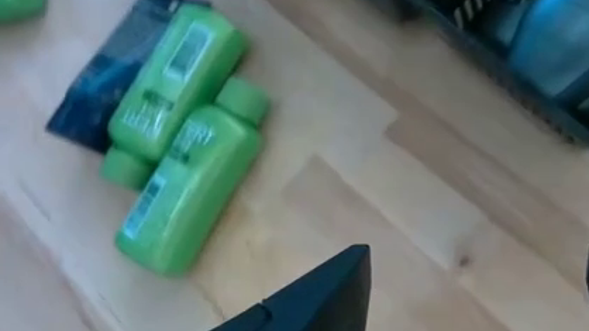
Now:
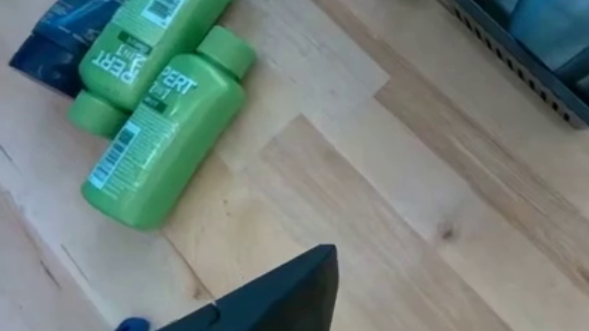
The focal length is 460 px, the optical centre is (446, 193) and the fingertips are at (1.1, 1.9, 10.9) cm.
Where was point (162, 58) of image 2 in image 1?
[183, 112]
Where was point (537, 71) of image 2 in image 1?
[538, 98]
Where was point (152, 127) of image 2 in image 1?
[177, 177]
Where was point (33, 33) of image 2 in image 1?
[66, 98]
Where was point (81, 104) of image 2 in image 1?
[111, 160]
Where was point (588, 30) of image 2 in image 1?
[583, 56]
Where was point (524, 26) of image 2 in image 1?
[522, 56]
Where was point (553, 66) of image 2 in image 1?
[552, 93]
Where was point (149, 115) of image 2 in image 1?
[174, 167]
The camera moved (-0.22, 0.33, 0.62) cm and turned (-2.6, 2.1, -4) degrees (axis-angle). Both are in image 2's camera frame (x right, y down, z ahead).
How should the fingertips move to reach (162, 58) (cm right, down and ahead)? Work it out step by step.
In image 1: (183, 112)
Lens distortion: small
With the camera's turn undone = (183, 112) rotated by (2.6, -2.1, 4) degrees = (165, 69)
Disparity in y = 69 − 58 = 11 px
Pixels from centre = 69 − 193 = -124 px
Depth = (focal length × move down − pixels from centre × move ahead) ÷ disparity = (460 × 0.33 − (-124) × 0.62) ÷ 11 = (151.8 − (-76.88)) ÷ 11 = 228.68 ÷ 11 = 20.8 cm
Right of the camera ≈ -13.0 cm
Down from the camera ≈ -6.2 cm
Offset = (right, down, depth) − fingertips = (-13.0, -6.2, 20.8) − (1.1, 1.9, 10.9) = (-14.1, -8.1, 9.9) cm
Between the fingers? no
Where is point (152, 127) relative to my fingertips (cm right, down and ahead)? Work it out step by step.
In image 1: (177, 177)
Lens distortion: small
With the camera's turn undone = (177, 177) rotated by (2.6, -2.1, 4) degrees = (155, 136)
Disparity in y = 136 − 127 = 9 px, too small to triangulate
Depth ≈ 20.0 cm
Right of the camera = (x − centre x) × depth ÷ focal length = (152 − 446) × 20.0 ÷ 460 = -12.8 cm
Down from the camera = (y − centre y) × depth ÷ focal length = (127 − 193) × 20.0 ÷ 460 = -2.9 cm
Offset = (right, down, depth) − fingertips = (-12.8, -2.9, 20.0) − (1.1, 1.9, 10.9) = (-13.9, -4.8, 9.1) cm
Between the fingers? no
